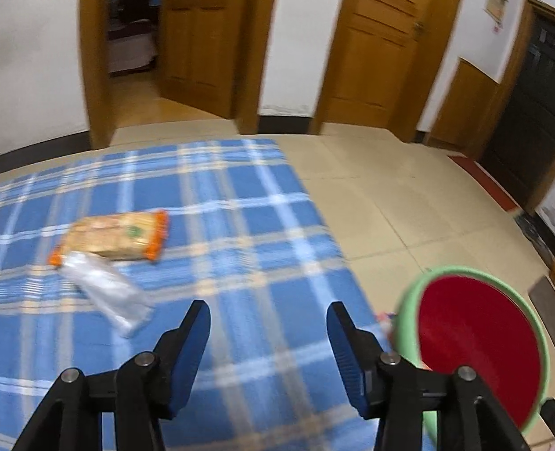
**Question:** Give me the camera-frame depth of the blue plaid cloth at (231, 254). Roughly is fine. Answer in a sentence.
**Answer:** From the look of it, the blue plaid cloth at (231, 254) is 213 millimetres from the camera.

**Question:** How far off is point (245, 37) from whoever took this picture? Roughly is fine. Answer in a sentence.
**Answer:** Relative to the camera, point (245, 37) sits at a depth of 1217 millimetres.

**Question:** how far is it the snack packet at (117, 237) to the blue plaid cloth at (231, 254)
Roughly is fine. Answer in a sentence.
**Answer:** The 3D distance between the snack packet at (117, 237) and the blue plaid cloth at (231, 254) comes to 93 millimetres.

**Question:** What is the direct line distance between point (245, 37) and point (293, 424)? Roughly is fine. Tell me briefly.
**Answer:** The 3D distance between point (245, 37) and point (293, 424) comes to 1594 millimetres.

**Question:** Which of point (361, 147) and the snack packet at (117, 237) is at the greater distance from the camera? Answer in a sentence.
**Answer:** Of point (361, 147) and the snack packet at (117, 237), the more remote from the camera is point (361, 147).

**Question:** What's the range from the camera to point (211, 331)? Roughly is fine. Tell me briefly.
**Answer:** Point (211, 331) lies at roughly 166 millimetres from the camera.

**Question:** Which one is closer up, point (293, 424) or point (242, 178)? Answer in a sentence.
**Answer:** In this photo, of point (293, 424) and point (242, 178), the one closer to the camera is point (293, 424).

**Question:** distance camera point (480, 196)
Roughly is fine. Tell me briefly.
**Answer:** Point (480, 196) lies at roughly 1652 millimetres from the camera.

